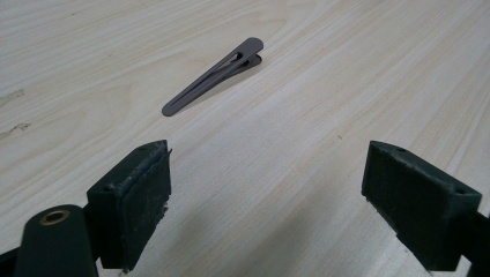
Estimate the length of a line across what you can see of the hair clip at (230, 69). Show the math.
Actual span ≈ 7.6 cm
Edge pixels: (172, 116), (263, 43)
Apparent span = √((263 − 172)² + (116 − 43)²) = 117 px
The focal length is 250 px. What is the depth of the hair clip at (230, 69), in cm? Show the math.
Distance = focal length × actual span / apparent span = 250 × 7.6 / 117 = 16.2 cm
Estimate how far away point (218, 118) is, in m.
0.15
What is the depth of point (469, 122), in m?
0.16
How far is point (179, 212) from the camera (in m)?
0.12
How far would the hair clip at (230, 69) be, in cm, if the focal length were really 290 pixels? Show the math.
Distance = focal length × actual span / apparent span = 290 × 7.6 / 117 = 18.8 cm
